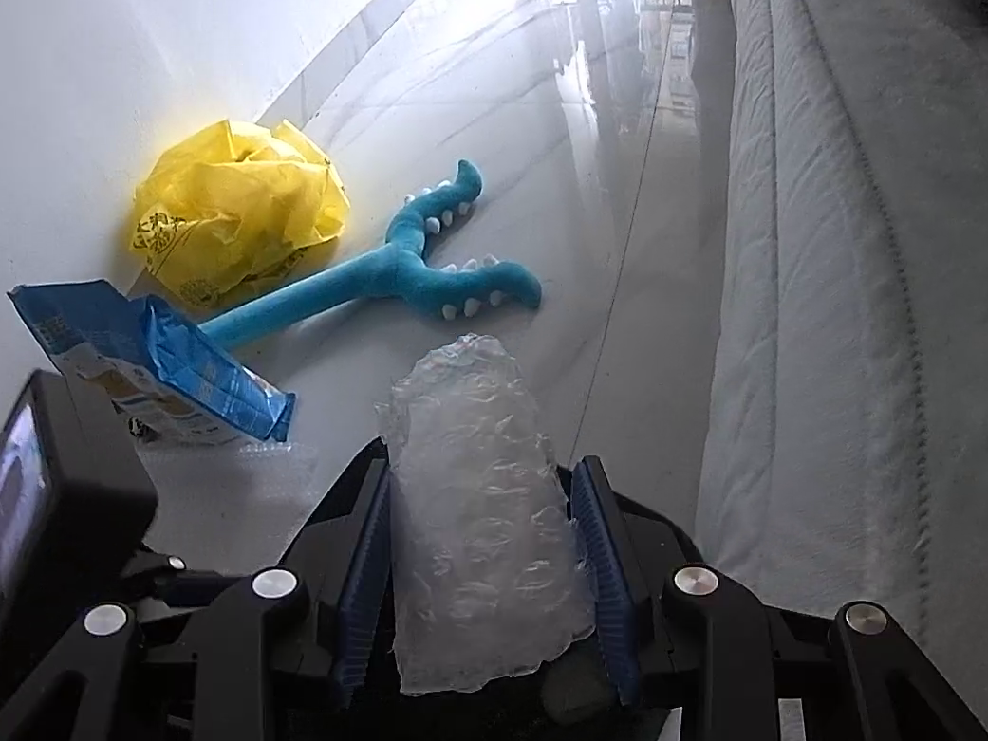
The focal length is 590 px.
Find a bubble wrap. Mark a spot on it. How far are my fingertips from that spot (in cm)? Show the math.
Where the fingertips would meet: at (491, 482), depth ≈ 12.9 cm
Bubble wrap: at (494, 595), depth ≈ 8.6 cm
Ahead = object depth - fingertip depth = 8.6 - 12.9 = -4.3 cm
Right of the fingertips ≈ 0.0 cm
Down from the fingertips ≈ 0.7 cm
Distance = √(ahead² + right² + down²) = √((-4.3)² + 0.0² + 0.7²) = 4.4 cm
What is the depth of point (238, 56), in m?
0.928
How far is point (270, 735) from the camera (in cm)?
4.8
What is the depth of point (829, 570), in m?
0.126
